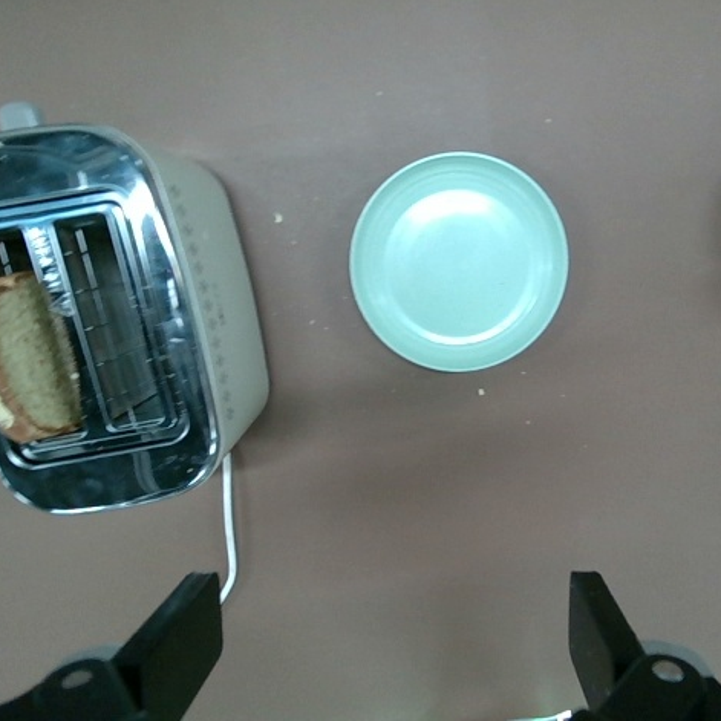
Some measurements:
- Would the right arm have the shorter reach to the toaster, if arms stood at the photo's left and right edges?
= no
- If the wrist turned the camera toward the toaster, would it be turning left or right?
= left
